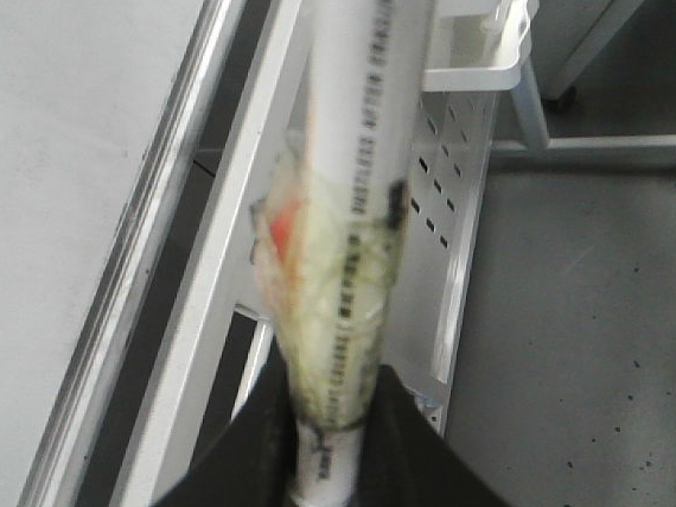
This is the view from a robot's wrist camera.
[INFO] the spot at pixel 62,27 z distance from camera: 18.8 centimetres
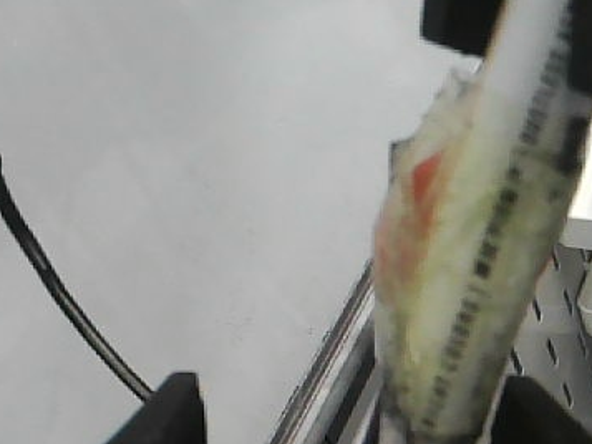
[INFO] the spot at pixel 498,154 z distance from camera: 8.8 centimetres
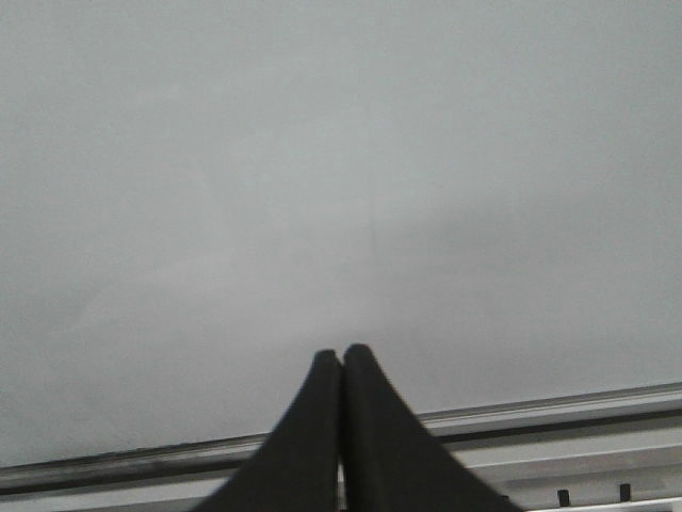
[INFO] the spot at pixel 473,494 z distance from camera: 6.3 centimetres
